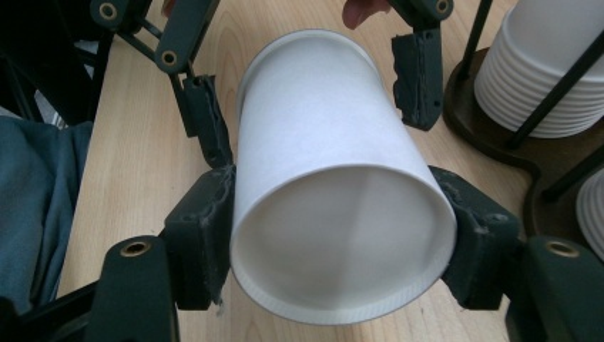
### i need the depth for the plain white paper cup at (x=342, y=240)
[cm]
7.3 centimeters.

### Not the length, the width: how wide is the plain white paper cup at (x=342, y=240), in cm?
4.6 centimeters.

